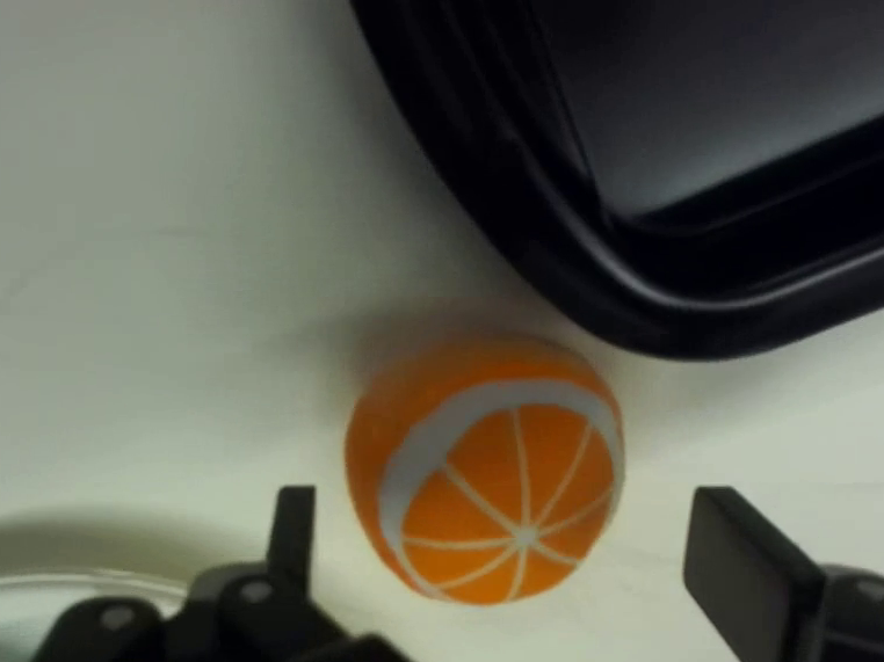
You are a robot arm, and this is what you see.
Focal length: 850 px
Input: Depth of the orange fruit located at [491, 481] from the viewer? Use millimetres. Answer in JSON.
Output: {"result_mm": 158}
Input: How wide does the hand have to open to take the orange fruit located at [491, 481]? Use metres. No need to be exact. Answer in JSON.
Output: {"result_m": 0.05}
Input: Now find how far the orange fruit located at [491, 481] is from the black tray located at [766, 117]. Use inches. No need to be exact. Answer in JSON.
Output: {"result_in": 3}
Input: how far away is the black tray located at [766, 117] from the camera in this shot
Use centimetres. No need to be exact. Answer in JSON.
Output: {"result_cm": 16}
